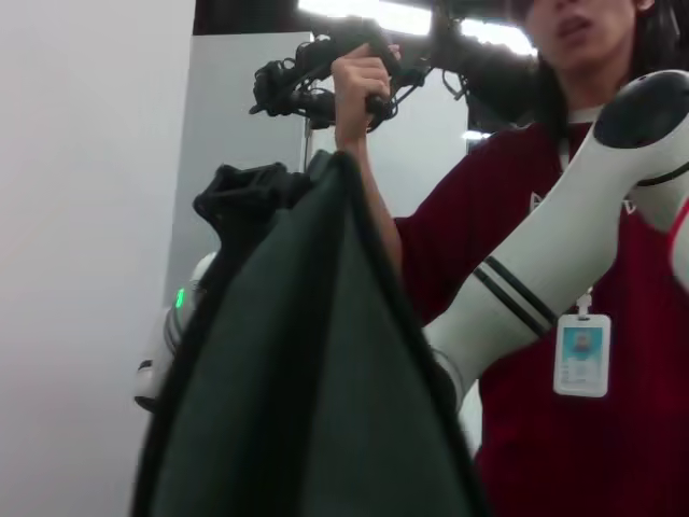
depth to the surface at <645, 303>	81.4 cm
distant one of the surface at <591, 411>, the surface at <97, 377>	The surface at <591, 411>
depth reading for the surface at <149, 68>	75.2 cm
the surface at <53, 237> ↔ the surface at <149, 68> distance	22.0 cm
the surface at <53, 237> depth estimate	69.3 cm
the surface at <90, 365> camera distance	69.6 cm
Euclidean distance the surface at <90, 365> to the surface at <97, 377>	1.4 cm
